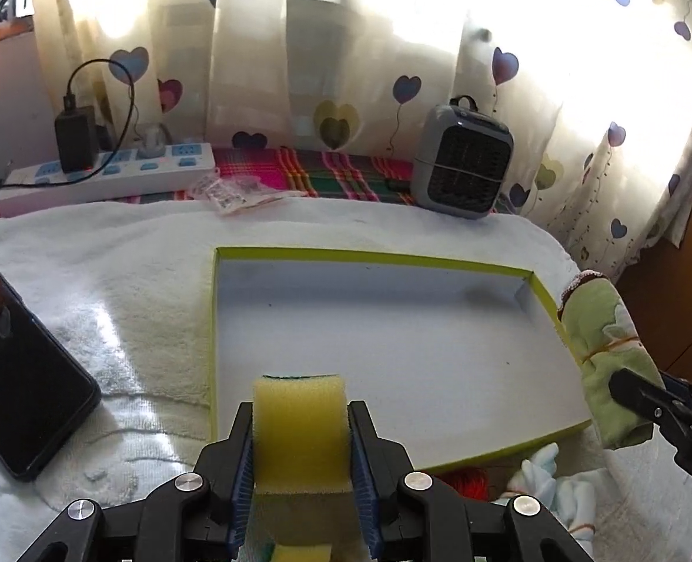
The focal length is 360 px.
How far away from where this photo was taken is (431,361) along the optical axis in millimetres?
237

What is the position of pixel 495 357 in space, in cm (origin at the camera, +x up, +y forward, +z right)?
(-5.5, 25.7, 11.5)

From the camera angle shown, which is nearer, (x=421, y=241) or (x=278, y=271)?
(x=278, y=271)

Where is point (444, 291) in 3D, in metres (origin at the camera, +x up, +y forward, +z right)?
(-0.007, 0.287, 0.080)

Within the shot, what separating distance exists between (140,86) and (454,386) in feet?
1.382

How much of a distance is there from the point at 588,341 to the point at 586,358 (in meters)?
0.011

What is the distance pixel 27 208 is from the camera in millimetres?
257

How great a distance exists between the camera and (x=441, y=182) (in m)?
0.402

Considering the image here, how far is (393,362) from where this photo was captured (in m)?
0.227

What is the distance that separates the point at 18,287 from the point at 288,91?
1.159 feet

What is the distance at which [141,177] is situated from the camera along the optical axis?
31.1 centimetres

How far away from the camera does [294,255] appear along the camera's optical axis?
0.776ft

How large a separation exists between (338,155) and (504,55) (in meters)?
0.321

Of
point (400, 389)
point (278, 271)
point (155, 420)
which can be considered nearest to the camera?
point (155, 420)

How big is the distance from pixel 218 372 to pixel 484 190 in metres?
0.366

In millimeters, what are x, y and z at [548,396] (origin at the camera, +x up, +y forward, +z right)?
(-84, 243, 162)

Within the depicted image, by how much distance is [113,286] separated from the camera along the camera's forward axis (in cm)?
20.9

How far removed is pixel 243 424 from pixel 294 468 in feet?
0.063

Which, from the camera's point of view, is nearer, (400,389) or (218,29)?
(400,389)

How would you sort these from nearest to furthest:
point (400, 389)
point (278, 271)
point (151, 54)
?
point (400, 389) < point (278, 271) < point (151, 54)

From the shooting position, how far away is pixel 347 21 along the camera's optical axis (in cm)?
36.8

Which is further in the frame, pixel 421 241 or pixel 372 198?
pixel 372 198

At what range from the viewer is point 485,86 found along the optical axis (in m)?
0.481
